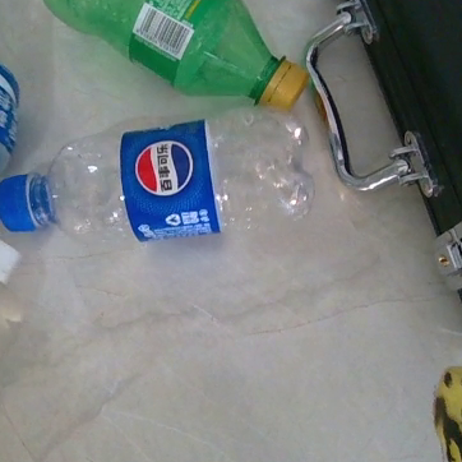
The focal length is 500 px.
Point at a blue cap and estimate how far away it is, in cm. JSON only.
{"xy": [23, 195], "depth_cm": 25.4}
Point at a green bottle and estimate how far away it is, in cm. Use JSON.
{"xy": [160, 13], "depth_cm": 26.3}
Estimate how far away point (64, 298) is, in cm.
27.1
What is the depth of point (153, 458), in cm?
24.1
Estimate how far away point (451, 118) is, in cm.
22.4
